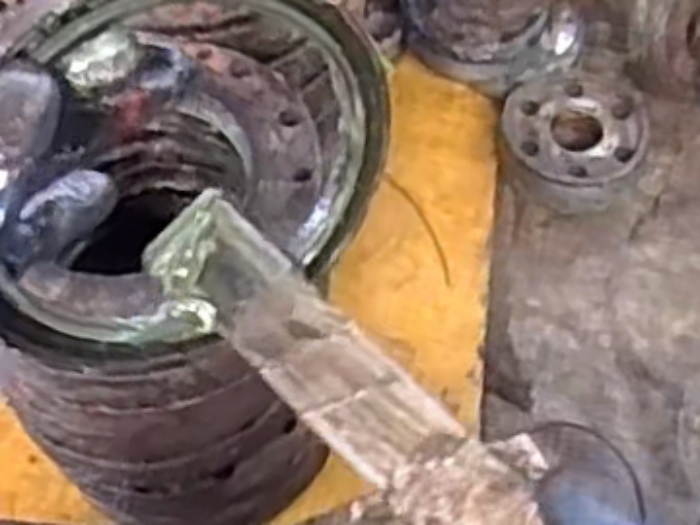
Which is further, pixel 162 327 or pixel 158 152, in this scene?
pixel 158 152

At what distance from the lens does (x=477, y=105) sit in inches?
40.15

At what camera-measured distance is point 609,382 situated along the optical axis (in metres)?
0.88

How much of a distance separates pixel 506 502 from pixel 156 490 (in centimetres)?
39.4

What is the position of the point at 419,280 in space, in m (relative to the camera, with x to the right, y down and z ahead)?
(0.054, 0.014, 0.919)

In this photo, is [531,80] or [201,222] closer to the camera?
[201,222]

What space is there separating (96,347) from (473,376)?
1.603 ft

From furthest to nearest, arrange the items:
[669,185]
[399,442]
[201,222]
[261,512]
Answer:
[669,185] > [261,512] > [201,222] > [399,442]

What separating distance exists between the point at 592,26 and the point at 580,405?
38.5 cm

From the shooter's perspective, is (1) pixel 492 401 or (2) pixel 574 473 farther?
(1) pixel 492 401

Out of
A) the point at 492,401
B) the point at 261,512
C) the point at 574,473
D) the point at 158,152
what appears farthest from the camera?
the point at 492,401

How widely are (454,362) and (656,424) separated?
0.508 ft

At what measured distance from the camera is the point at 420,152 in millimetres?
984

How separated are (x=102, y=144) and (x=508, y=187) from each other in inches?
15.23

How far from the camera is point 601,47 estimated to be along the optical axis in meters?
1.05

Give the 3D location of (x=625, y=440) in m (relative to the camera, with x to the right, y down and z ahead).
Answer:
(0.201, 0.130, 0.852)

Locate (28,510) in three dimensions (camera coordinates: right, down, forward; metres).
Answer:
(-0.221, 0.170, 0.837)

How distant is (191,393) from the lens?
622mm

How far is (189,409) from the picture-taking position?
64.7cm

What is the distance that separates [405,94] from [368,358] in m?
0.63

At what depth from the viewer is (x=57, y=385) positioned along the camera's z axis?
62.5 cm

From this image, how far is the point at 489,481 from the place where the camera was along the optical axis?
0.38m

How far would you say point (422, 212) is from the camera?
955mm
